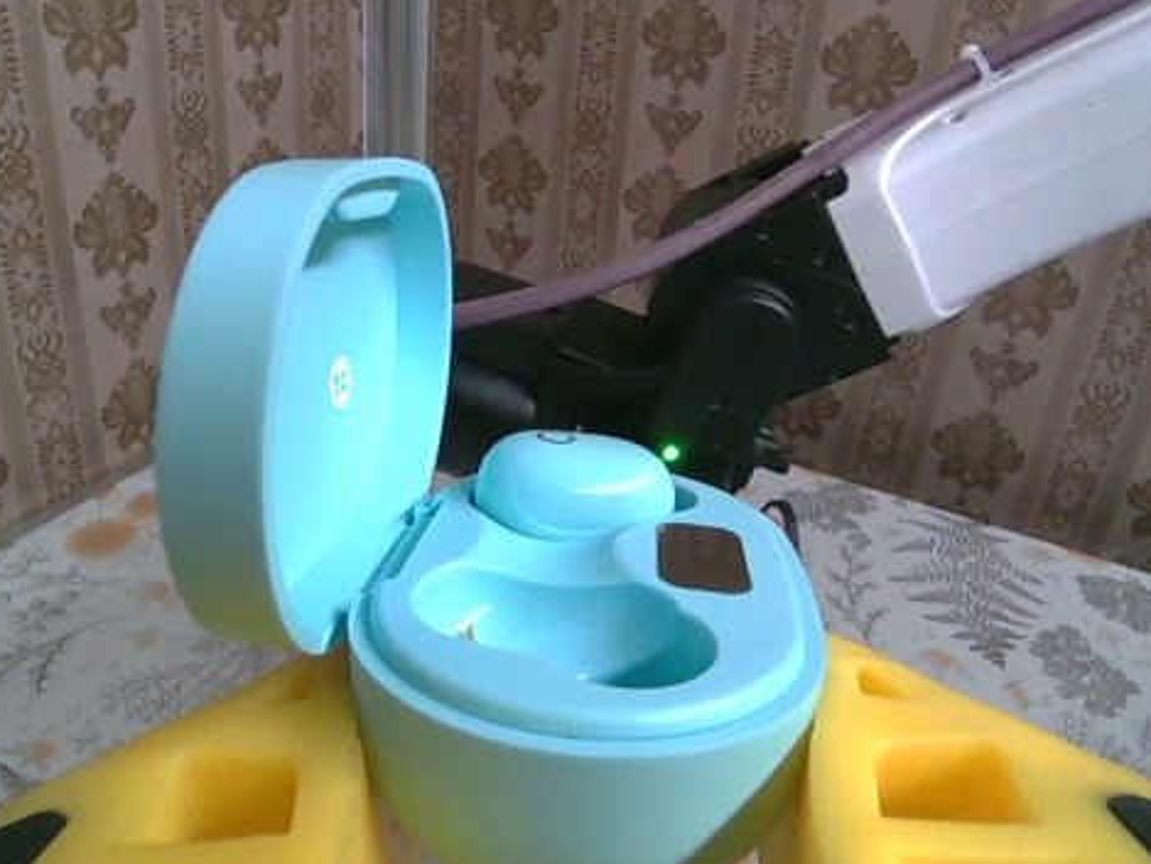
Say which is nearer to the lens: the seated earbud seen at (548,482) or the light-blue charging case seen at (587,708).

The light-blue charging case.

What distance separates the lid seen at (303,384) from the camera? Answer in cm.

9.2 cm.

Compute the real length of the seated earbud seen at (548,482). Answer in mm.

21 mm.

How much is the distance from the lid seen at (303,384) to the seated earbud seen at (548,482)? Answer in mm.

26 mm.

